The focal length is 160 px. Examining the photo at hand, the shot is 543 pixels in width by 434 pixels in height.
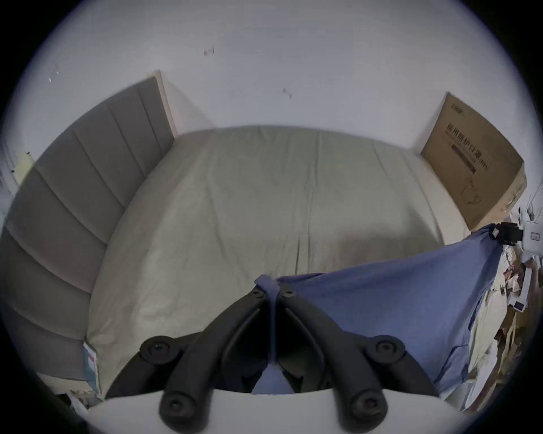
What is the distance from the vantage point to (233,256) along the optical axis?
325mm

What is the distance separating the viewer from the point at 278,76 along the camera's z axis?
1.660ft

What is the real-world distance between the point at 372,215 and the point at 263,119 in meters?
0.633

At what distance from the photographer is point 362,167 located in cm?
51.4

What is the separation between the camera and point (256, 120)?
2.235 ft

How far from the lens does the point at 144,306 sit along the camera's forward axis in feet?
0.800

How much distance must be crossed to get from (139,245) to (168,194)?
181 millimetres

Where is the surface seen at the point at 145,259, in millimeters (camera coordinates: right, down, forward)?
(-312, 103, 309)

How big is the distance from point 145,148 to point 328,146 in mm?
746

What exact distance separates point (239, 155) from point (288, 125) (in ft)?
1.099

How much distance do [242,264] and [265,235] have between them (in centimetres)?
8.2

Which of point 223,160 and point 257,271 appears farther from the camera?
point 223,160

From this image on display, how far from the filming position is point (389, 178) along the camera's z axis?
0.493 m

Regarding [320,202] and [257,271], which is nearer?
[257,271]

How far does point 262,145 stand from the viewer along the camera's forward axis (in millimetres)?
576

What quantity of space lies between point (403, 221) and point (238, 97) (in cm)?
80.7

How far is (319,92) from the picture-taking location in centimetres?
55.0

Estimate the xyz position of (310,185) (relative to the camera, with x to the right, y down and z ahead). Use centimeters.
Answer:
(11.1, -9.4, 45.0)

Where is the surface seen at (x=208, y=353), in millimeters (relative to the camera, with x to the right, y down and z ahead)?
(-23, 50, 42)

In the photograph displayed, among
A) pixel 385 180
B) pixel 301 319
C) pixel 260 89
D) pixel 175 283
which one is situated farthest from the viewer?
pixel 260 89

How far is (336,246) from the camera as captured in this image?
1.112ft

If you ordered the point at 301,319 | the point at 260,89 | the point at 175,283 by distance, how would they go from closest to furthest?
1. the point at 301,319
2. the point at 175,283
3. the point at 260,89

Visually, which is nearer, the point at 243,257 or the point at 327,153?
the point at 243,257
